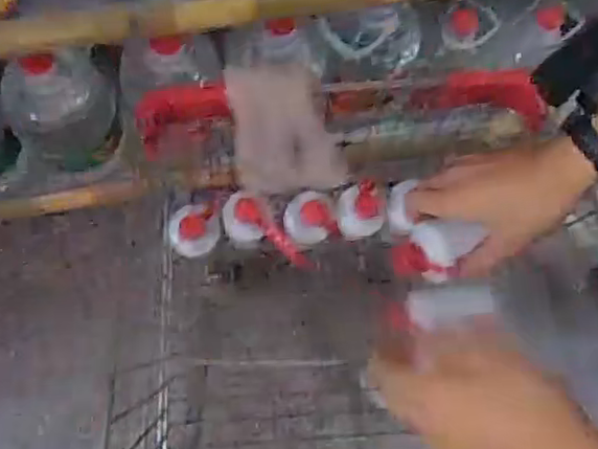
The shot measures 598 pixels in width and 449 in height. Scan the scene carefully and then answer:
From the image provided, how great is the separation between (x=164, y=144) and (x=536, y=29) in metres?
0.616

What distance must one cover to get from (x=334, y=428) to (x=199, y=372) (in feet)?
0.541

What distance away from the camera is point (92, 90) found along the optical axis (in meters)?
0.859

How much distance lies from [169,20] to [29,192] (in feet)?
1.371

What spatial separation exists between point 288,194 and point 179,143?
127 millimetres

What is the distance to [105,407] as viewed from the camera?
1163 mm

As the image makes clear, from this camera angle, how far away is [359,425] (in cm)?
76.8

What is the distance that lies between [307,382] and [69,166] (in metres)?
0.495

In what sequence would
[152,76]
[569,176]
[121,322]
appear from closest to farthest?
[569,176] → [152,76] → [121,322]

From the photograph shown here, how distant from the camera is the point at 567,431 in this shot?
67.7 centimetres

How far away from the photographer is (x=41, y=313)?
118.0 centimetres

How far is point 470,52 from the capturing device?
1.001 m

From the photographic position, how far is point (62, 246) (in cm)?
120.3

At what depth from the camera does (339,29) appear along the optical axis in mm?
890

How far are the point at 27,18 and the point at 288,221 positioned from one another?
35.9 cm

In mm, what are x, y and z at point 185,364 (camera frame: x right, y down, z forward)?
(-128, 158, 753)

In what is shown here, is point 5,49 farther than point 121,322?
No

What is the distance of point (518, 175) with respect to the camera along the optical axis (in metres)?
0.495

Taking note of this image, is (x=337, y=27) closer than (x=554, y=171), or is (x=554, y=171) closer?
(x=554, y=171)

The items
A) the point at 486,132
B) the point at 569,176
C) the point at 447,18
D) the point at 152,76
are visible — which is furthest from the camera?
the point at 447,18

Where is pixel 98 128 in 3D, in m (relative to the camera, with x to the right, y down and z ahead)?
(-0.290, -0.139, 0.940)

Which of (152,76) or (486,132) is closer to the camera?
(486,132)

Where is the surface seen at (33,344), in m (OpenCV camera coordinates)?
(-0.471, 0.213, 1.167)
